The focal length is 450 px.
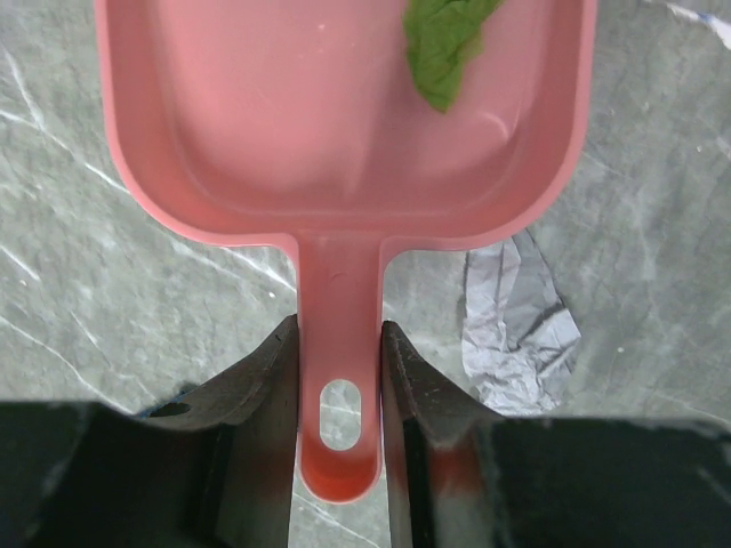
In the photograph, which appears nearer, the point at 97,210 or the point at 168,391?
the point at 97,210

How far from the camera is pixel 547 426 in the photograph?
3.4cm

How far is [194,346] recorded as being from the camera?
240mm

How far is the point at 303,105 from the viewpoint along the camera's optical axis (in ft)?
0.52

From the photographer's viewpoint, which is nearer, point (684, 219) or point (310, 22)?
point (310, 22)

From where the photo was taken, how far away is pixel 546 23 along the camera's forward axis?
14.3cm

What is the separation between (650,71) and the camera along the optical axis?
150mm

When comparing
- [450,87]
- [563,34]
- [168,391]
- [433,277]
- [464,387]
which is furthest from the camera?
[168,391]

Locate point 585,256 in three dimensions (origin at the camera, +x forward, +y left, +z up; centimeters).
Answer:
(18.6, -9.2, 0.9)

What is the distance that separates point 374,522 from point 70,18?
12.36 inches

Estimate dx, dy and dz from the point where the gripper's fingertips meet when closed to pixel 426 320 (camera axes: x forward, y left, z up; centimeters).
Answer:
(6.2, -3.5, -0.3)

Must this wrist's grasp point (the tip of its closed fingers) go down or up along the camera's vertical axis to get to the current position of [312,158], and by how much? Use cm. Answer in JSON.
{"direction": "up", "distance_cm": 6.0}

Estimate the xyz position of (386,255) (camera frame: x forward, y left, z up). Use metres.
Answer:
(0.136, -0.007, 0.007)

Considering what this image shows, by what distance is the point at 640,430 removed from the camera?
1.31 inches

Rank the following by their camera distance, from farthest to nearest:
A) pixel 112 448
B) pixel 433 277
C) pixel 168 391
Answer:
pixel 168 391 > pixel 433 277 > pixel 112 448

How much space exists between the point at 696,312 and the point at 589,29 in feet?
0.45

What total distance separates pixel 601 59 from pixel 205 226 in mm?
143

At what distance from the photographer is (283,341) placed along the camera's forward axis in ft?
0.38

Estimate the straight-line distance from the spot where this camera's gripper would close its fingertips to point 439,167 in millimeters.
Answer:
67

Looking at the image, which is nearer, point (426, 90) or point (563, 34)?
point (563, 34)

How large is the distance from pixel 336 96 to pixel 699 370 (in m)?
0.20

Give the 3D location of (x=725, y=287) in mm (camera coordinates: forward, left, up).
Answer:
(184, -150, -4)

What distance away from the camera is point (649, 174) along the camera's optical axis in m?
0.17

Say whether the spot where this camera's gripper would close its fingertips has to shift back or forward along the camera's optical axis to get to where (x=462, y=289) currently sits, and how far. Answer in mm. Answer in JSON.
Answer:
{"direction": "forward", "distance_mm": 49}

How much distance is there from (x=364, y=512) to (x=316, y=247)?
0.23 metres

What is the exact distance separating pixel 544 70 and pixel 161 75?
0.13m

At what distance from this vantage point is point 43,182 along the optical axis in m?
0.20
